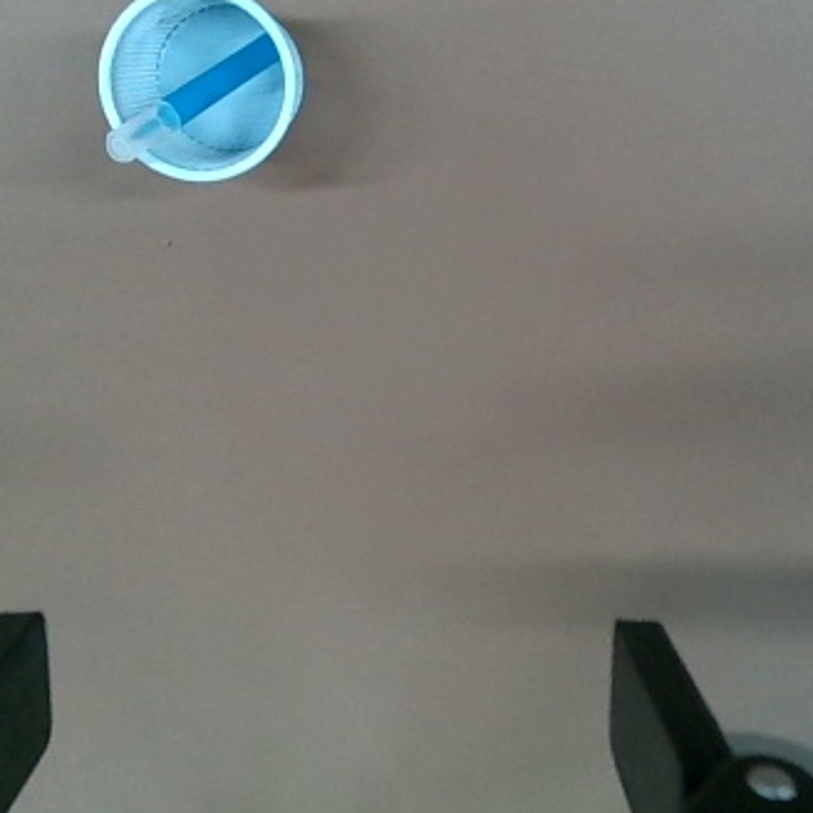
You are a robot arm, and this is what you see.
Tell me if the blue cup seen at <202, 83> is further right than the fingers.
no
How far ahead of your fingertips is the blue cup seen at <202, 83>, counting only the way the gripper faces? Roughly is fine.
0.32 m
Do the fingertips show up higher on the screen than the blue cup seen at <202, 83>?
no
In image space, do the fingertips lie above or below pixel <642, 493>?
below
